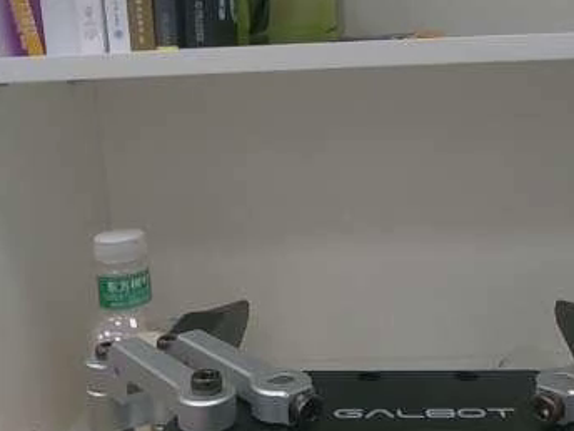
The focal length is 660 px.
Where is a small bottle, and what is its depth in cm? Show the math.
Position in the image: (124, 283)
Opposite edges: (97, 288), (151, 290)
Span in the image = sqrt((151 - 97)^2 + (290 - 288)^2) = 54 px
Real span ≈ 4.0 cm
Depth = focal length * real span / span in the image = 660 * 4.0 / 54 = 48.9 cm
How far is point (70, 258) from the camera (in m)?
0.644
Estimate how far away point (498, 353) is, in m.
0.739
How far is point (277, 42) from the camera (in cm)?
57.7
